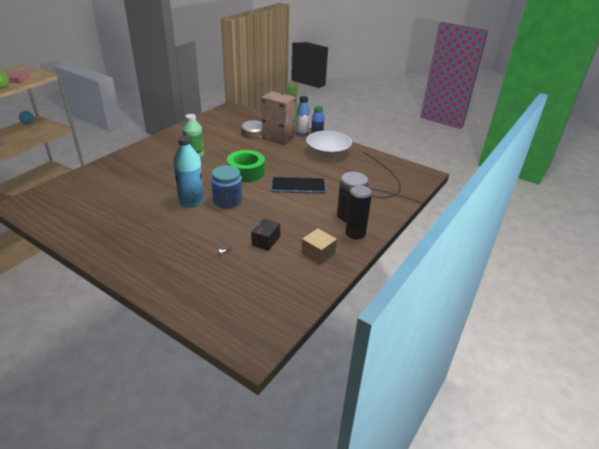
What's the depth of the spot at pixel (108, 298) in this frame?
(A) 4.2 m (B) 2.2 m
B

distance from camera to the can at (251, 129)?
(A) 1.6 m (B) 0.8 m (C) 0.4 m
A

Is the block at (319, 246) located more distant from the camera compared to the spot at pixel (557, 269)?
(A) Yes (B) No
B

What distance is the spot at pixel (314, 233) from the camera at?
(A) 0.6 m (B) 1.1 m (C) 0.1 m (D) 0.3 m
B

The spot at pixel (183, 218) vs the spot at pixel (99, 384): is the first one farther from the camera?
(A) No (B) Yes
A

